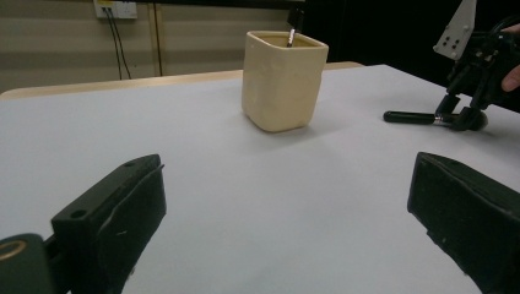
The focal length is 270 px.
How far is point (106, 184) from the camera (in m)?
0.07
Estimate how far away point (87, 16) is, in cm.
116.6
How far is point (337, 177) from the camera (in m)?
0.28
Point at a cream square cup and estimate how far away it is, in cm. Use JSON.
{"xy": [282, 69], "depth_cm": 29.0}
